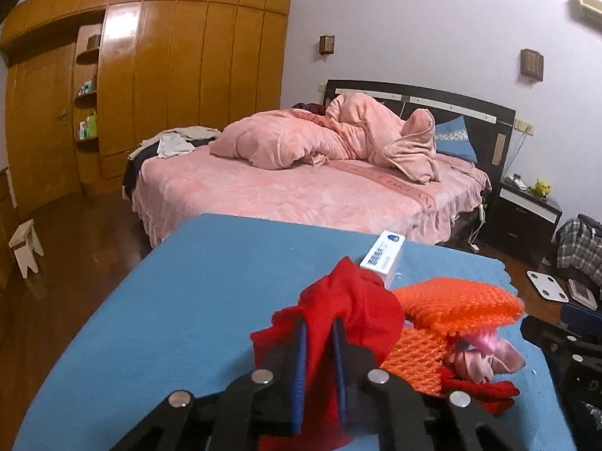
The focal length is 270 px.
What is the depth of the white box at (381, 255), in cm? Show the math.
Physical size ≈ 3.6 cm
Opposite edges: (369, 250), (397, 263)
Size in the image = √((397 − 369)² + (263 − 250)²) = 31 px
Distance from the camera = focal length × physical size ÷ size in the image = 270 × 3.6 ÷ 31 = 31.4 cm
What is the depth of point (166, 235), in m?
0.835
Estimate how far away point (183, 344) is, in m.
0.231
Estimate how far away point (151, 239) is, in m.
1.041
